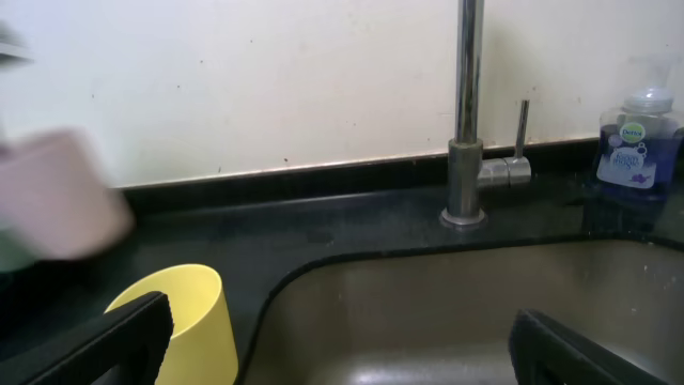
### From the camera's viewpoint, should the tap be moved right or left to close the sideways gap to the soap bottle @ (636, 139)?
Right

### Suppose the picture is mirrored top-to-bottom. Is the tap then to the right or left of the soap bottle @ (636, 139)?
Left

